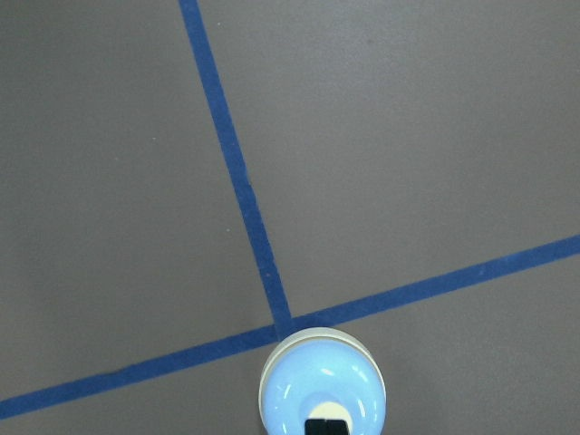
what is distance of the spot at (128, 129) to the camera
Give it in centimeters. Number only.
23.4
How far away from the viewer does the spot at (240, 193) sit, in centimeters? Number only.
23.6
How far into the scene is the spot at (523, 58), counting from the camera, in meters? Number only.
0.233
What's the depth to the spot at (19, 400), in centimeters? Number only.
23.4
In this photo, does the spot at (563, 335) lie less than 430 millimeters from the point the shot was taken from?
Yes.
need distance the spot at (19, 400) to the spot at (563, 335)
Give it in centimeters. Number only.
30.6
